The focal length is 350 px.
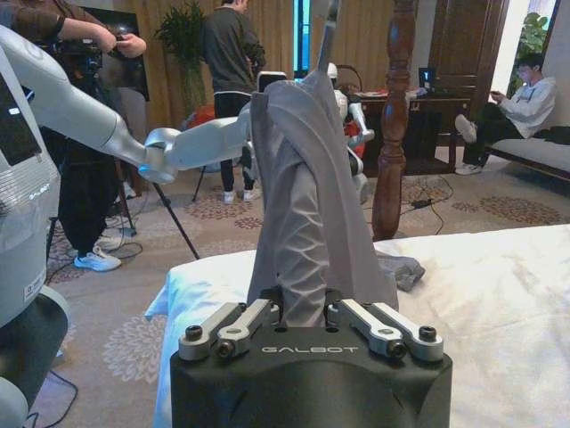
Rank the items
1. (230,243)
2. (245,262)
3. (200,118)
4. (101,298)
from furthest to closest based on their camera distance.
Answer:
(200,118) → (230,243) → (101,298) → (245,262)

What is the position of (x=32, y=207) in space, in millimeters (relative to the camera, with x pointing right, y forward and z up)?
(-300, 417, 13)

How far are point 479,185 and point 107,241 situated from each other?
338.1 centimetres

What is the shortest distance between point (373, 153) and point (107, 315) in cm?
291.0

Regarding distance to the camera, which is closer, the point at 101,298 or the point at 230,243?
the point at 101,298

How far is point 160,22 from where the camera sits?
14.349ft

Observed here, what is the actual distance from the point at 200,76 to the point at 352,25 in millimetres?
2236

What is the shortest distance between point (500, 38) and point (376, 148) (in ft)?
8.75

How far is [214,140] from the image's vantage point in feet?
2.16

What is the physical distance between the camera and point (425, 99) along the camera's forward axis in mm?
3450

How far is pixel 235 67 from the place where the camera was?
261.4cm

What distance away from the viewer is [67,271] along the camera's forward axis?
2074mm

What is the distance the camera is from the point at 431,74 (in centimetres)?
356.7

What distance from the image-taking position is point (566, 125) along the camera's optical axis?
3.65 m

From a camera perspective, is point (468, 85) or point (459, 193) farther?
point (468, 85)

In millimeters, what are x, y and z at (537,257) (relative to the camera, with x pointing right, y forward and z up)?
(700, 943, -108)

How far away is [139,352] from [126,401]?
0.24 m

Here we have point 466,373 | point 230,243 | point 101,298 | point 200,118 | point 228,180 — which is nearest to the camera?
point 466,373

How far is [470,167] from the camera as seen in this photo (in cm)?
398.4

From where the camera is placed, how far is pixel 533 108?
3.50 metres

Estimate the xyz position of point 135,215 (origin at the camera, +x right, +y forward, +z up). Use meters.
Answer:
(-1.181, 2.835, 0.019)

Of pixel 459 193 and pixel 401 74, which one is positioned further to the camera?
pixel 459 193

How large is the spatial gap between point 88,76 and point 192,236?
119.9cm
